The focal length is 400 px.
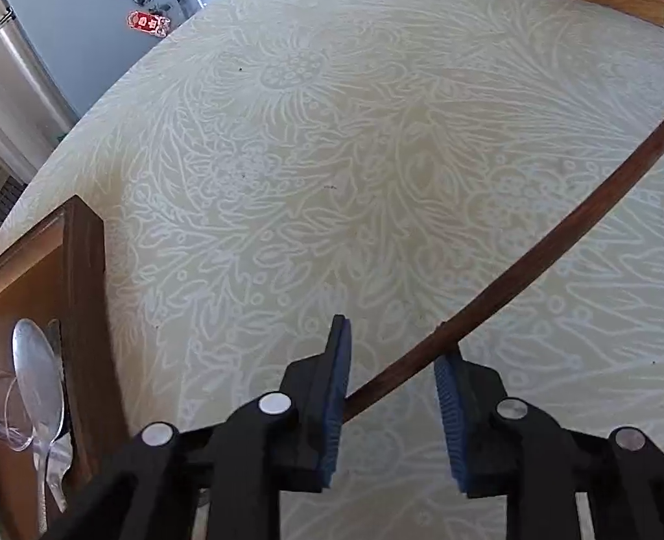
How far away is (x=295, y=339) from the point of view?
15.4 cm

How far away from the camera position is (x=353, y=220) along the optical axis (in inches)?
6.81

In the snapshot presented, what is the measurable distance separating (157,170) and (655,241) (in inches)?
10.63

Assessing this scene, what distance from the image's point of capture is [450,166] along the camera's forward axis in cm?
17.4

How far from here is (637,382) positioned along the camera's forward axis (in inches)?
4.36

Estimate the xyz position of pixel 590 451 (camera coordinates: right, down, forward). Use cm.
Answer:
(5.3, 4.1, 6.5)

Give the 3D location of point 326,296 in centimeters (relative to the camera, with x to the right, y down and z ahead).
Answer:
(-0.2, 1.1, 16.0)

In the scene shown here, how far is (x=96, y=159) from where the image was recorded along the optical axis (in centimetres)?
25.4

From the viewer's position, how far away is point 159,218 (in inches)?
8.06

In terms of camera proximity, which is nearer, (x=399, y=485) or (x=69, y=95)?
(x=399, y=485)

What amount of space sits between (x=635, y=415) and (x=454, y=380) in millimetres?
83

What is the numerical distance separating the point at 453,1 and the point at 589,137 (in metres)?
0.169

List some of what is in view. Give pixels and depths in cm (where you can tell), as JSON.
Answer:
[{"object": "brown chopstick", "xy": [557, 246], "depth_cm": 9.1}, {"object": "metal spoon", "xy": [38, 383]}, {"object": "round table", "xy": [368, 137], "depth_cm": 19.4}, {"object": "dark wooden tray", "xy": [83, 292], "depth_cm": 17.2}]

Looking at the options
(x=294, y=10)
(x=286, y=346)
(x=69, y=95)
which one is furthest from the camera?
(x=69, y=95)

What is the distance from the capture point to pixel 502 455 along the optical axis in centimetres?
6.9

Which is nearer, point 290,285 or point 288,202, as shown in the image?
point 290,285

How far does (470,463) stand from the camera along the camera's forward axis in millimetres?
70

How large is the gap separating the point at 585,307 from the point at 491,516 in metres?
0.085
